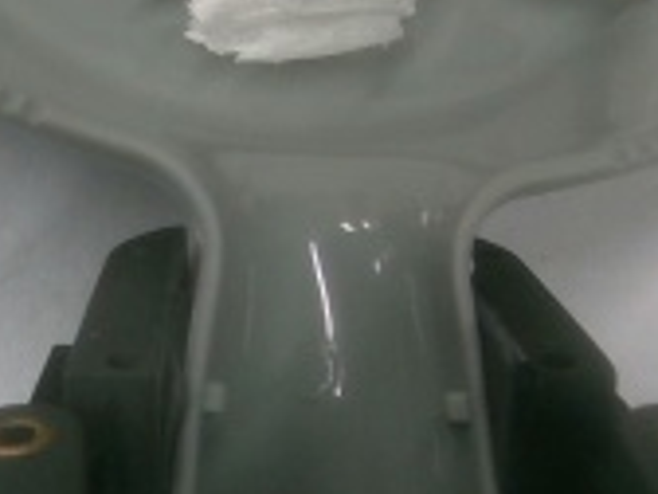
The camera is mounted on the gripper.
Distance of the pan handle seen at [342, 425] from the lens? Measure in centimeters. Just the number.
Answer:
7.6
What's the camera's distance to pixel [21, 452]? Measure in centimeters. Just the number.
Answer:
6.3
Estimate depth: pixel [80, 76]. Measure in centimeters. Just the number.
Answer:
10.1
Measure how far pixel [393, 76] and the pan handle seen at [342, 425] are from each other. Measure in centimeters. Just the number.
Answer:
5.6
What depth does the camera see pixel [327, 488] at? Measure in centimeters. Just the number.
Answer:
7.3
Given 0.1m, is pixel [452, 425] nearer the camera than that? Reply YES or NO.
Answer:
YES
